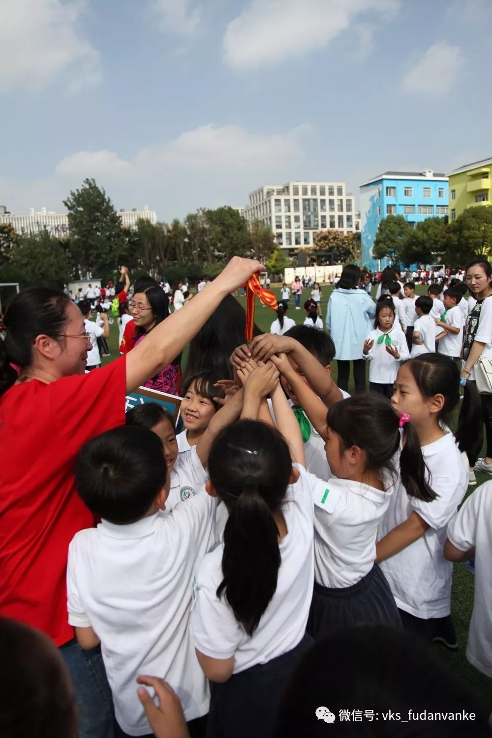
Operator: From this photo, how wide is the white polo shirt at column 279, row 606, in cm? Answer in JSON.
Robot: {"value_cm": 30}
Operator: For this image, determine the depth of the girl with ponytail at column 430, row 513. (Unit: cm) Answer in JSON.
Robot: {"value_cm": 201}
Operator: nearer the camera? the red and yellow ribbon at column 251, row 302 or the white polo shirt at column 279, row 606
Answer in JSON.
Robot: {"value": "white polo shirt"}
